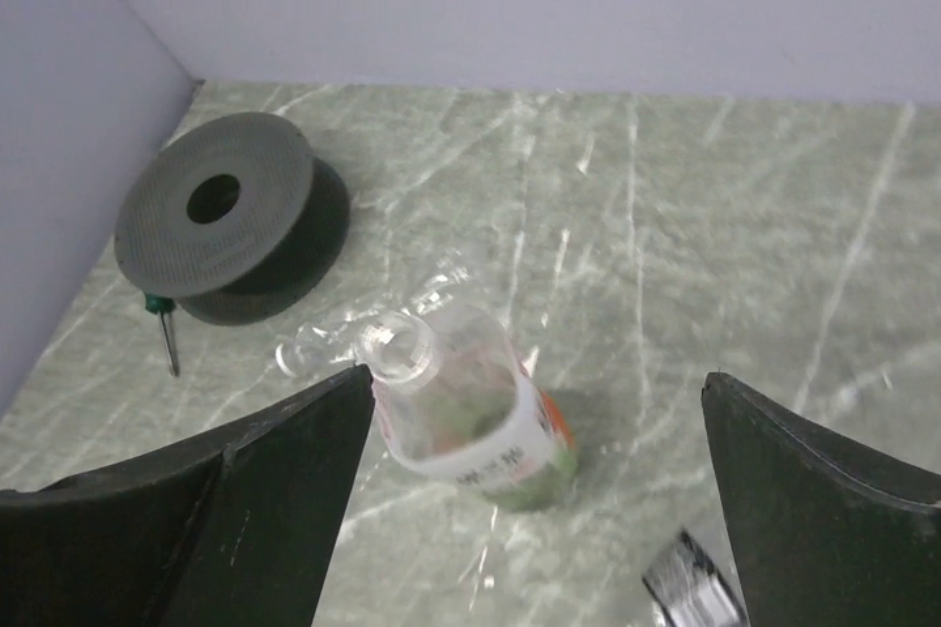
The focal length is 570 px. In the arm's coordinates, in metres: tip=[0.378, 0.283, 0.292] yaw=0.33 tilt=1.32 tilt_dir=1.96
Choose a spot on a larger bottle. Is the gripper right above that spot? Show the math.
Larger bottle: pixel (475, 431)
Going straight down, the gripper lands at: (641, 507)
Gap right in the image ≈ -0.057 m
Gap up in the image ≈ 0.014 m
Image right, in the arm's axes = (cos(yaw), sin(yaw)) = (cos(0.33), sin(0.33)) = (0.946, 0.324)
Image up, in the arm's axes = (-sin(yaw), cos(yaw)) = (-0.324, 0.946)
Move = gap right × image right + gap up × image up = -0.057 × (0.946, 0.324) + 0.014 × (-0.324, 0.946) = (-0.058, -0.005) m
Goal = tip + move = (0.378, 0.283) + (-0.058, -0.005) = (0.320, 0.278) m
Length of the move = √((-0.058)² + (-0.005)²) = 0.058 m
Lined up (within 0.02 m)? 0.058 ≥ 0.02, so no
